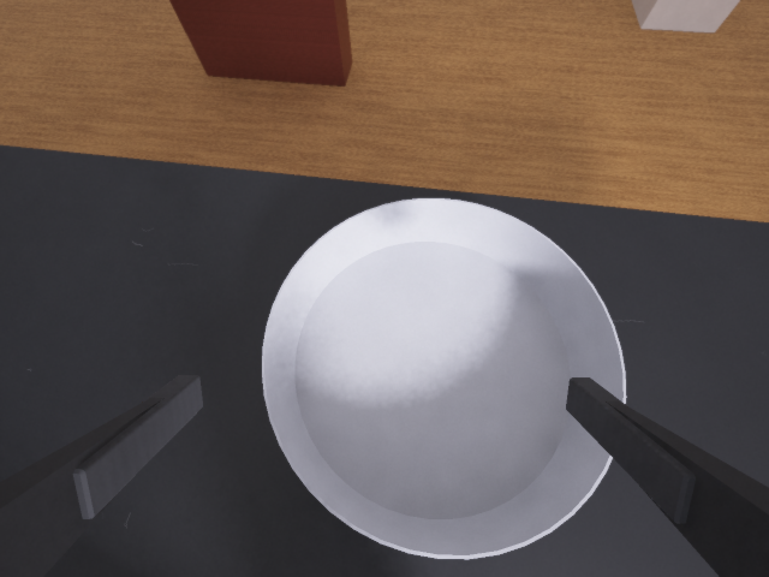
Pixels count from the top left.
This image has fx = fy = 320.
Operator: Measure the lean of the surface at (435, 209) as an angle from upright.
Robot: About 2 deg
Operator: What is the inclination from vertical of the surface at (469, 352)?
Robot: About 90 deg
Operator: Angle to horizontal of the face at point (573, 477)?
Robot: About 86 deg
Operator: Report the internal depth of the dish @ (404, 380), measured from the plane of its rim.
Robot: About 1.3 inches
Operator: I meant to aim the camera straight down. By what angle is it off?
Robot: About 25 deg
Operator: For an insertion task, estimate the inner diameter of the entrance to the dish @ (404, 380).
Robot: About 5.7 inches
